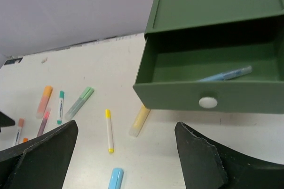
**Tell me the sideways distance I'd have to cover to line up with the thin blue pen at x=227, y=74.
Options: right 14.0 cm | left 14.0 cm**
right 14.0 cm

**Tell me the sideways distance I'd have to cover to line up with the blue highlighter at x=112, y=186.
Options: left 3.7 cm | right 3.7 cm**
left 3.7 cm

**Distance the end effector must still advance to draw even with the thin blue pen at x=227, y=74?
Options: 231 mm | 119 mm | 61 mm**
119 mm

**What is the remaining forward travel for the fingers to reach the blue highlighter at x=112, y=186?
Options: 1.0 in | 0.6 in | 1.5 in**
1.0 in

